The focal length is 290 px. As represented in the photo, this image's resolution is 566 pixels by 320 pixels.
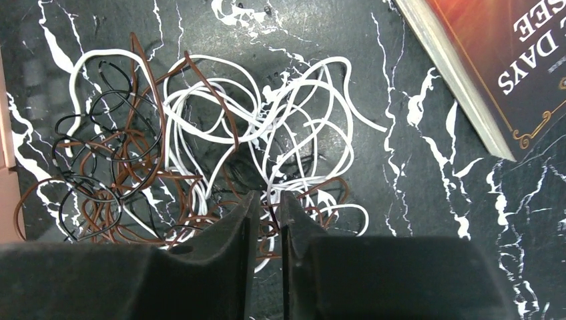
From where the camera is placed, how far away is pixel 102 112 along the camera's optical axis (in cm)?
18.1

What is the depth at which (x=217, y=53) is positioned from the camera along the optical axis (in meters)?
0.175

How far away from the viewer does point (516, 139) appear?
18.7 cm

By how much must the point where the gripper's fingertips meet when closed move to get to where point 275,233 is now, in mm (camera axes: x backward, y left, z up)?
(-69, -2, -36)

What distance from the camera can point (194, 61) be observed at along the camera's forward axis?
17.6cm

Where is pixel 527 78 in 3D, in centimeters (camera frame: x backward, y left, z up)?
(-18.1, -15.4, 5.4)

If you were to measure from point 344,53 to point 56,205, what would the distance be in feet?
0.720

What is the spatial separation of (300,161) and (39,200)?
0.594 ft

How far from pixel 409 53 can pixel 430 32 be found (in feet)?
0.060

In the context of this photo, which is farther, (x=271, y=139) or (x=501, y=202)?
(x=501, y=202)

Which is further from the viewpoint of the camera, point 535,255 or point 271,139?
point 535,255

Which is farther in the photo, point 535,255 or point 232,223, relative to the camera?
point 535,255

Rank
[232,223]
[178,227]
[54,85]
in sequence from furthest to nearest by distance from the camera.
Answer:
[178,227], [54,85], [232,223]

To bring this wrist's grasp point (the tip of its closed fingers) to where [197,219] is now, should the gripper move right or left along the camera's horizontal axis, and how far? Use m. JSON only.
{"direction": "left", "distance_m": 0.054}

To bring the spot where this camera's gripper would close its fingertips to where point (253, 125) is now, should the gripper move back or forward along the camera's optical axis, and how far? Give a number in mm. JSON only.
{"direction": "forward", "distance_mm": 41}

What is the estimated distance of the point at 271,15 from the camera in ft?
0.562

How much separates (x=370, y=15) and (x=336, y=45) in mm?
27

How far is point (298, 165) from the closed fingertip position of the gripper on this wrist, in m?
0.057

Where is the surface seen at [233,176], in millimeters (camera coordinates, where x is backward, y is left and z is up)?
(-202, 35, -9)

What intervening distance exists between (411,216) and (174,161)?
0.181m

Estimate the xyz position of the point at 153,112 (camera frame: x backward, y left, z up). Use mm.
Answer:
(-183, 83, 32)

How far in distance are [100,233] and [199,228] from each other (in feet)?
0.232

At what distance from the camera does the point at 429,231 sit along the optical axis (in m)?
0.231

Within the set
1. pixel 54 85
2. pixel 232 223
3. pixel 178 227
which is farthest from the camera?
pixel 178 227

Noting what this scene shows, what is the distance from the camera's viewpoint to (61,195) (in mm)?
196

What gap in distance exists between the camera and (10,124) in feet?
0.584

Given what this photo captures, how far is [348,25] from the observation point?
177 mm
